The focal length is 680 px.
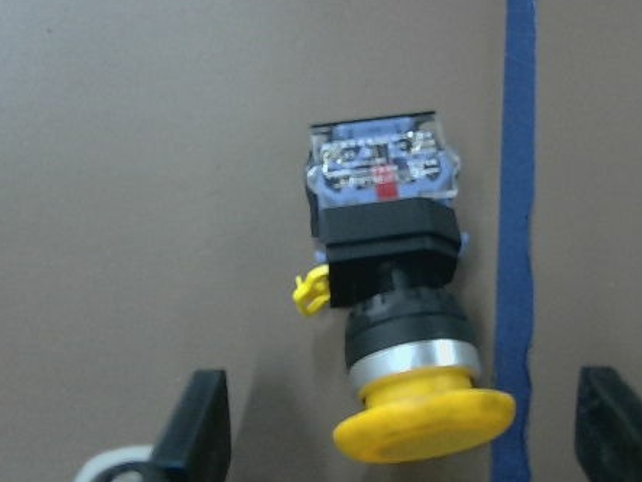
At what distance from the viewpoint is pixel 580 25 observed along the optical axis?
21.5 cm

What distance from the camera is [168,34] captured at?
219mm

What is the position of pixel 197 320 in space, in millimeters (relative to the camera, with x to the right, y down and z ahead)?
(-32, 21, 177)

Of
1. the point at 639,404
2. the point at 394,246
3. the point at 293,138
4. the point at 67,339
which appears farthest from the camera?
the point at 293,138

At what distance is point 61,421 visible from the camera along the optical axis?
16.7 centimetres

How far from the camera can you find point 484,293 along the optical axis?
17.7 centimetres

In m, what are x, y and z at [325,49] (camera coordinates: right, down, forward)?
(0.001, -0.061, 0.214)

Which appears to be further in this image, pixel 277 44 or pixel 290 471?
pixel 277 44

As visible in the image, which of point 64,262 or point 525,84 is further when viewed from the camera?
point 525,84

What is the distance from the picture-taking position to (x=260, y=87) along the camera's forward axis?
20.9 centimetres

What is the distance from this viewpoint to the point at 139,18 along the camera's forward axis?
0.729 feet

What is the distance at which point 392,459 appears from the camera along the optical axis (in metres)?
0.149

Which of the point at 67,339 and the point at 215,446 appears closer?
the point at 215,446

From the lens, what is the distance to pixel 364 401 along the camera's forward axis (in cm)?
14.7

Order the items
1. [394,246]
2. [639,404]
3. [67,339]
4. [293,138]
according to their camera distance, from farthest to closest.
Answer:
[293,138] → [67,339] → [394,246] → [639,404]

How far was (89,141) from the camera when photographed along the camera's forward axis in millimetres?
202

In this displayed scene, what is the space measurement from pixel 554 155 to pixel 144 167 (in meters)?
0.119

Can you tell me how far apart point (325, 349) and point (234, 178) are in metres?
0.057

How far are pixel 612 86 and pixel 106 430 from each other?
6.84 inches

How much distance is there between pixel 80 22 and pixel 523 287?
0.162 meters

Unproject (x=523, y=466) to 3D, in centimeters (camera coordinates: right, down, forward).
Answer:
(4.8, 5.3, 15.8)

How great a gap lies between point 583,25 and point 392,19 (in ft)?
0.204

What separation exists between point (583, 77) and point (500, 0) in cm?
3.9
